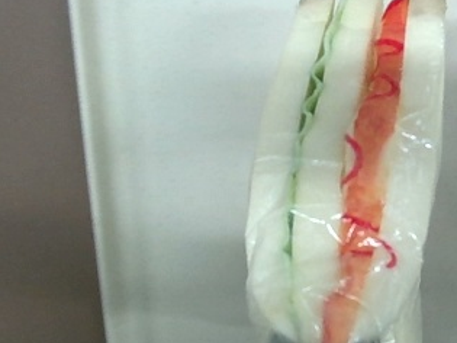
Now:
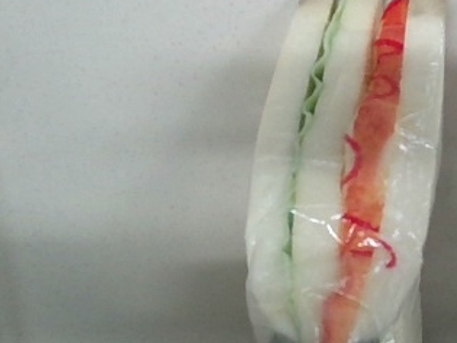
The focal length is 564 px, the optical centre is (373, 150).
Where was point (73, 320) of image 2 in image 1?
[190, 287]
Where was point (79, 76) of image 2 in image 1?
[214, 89]
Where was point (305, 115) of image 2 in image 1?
moved
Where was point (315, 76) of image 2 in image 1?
moved
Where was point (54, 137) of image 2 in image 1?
[190, 137]
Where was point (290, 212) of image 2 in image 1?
moved
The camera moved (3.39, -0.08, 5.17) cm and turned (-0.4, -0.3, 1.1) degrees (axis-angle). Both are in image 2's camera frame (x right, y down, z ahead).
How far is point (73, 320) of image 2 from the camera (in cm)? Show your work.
Same point in image 1: (190, 287)
Lens distortion: small
Without the rotation = (190, 287) rotated by (0.4, 0.3, -1.1) degrees = (196, 286)
Disparity in x = 196 - 73 = 123 px
Pixels from centre = 196 - 373 = -177 px
Depth = (focal length * move right - pixels from centre * move ahead) / disparity = (564 * 3.39 - (-177) * 5.17) / 123 = (1911.96 - (-915.09)) / 123 = 2827.05 / 123 = 23.0 cm
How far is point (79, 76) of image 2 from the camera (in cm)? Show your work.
Same point in image 1: (214, 89)
Lens distortion: small
Without the rotation = (214, 89) rotated by (0.4, 0.3, -1.1) degrees = (216, 88)
Disparity in x = 216 - 79 = 137 px
Pixels from centre = 216 - 373 = -157 px
Depth = (focal length * move right - pixels from centre * move ahead) / disparity = (564 * 3.39 - (-157) * 5.17) / 137 = (1911.96 - (-811.69)) / 137 = 2723.65 / 137 = 19.9 cm
